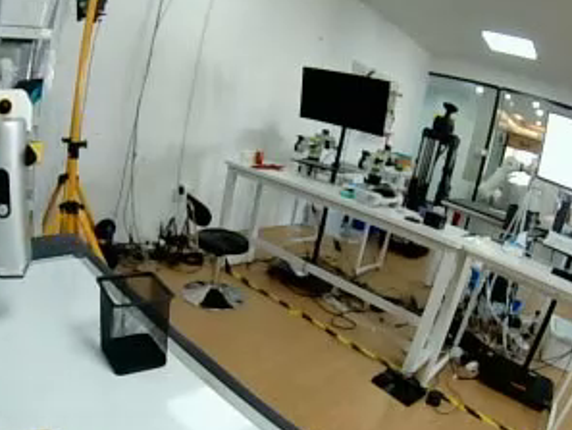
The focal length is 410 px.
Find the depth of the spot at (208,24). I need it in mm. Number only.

2816

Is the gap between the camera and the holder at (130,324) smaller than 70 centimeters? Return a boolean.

True

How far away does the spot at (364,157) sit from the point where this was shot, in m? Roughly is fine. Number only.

3.70

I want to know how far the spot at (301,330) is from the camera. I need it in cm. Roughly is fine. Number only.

219

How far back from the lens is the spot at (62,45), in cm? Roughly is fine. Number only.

203

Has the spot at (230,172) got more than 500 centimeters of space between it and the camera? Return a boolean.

False

